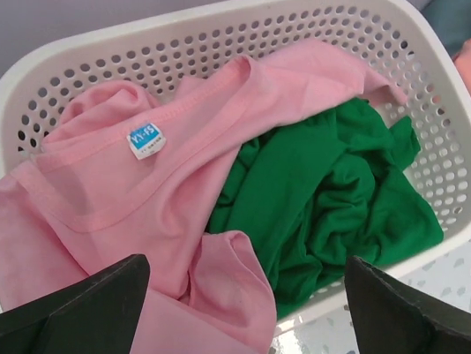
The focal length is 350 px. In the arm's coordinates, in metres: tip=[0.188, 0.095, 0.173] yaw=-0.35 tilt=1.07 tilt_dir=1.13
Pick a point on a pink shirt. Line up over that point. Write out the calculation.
Pink shirt: at (73, 211)
Spot straight below the gripper: (230, 274)
Offset right in the picture ≈ -0.108 m
Offset up in the picture ≈ 0.042 m
Picture right, in the arm's axes = (cos(yaw), sin(yaw)) = (cos(-0.35), sin(-0.35)) = (0.939, -0.343)
Picture up, in the arm's axes = (-sin(yaw), cos(yaw)) = (0.343, 0.939)
Move = offset right × picture right + offset up × picture up = -0.108 × (0.939, -0.343) + 0.042 × (0.343, 0.939) = (-0.087, 0.076) m
Target = tip + move = (0.188, 0.095) + (-0.087, 0.076) = (0.101, 0.171) m
Distance to move = √((-0.087)² + 0.076²) = 0.116 m
Lined up to begin with (within 0.02 m)? 0.116 ≥ 0.02, so no
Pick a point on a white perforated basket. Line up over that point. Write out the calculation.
White perforated basket: at (151, 52)
Spot straight below the gripper: (230, 274)
Offset right in the picture ≈ -0.064 m
Offset up in the picture ≈ 0.170 m
Picture right, in the arm's axes = (cos(yaw), sin(yaw)) = (cos(-0.35), sin(-0.35)) = (0.939, -0.343)
Picture up, in the arm's axes = (-sin(yaw), cos(yaw)) = (0.343, 0.939)
Move = offset right × picture right + offset up × picture up = -0.064 × (0.939, -0.343) + 0.170 × (0.343, 0.939) = (-0.002, 0.182) m
Target = tip + move = (0.188, 0.095) + (-0.002, 0.182) = (0.186, 0.277) m
Distance to move = √((-0.002)² + 0.182²) = 0.182 m
Lined up to begin with (within 0.02 m)? 0.182 ≥ 0.02, so no
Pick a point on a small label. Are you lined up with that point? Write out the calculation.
Small label: at (147, 140)
Spot straight below the gripper: (230, 274)
Offset right in the picture ≈ -0.061 m
Offset up in the picture ≈ 0.097 m
Picture right, in the arm's axes = (cos(yaw), sin(yaw)) = (cos(-0.35), sin(-0.35)) = (0.939, -0.343)
Picture up, in the arm's axes = (-sin(yaw), cos(yaw)) = (0.343, 0.939)
Move = offset right × picture right + offset up × picture up = -0.061 × (0.939, -0.343) + 0.097 × (0.343, 0.939) = (-0.024, 0.112) m
Target = tip + move = (0.188, 0.095) + (-0.024, 0.112) = (0.164, 0.207) m
Distance to move = √((-0.024)² + 0.112²) = 0.115 m
Lined up (within 0.02 m)? 0.115 ≥ 0.02, so no
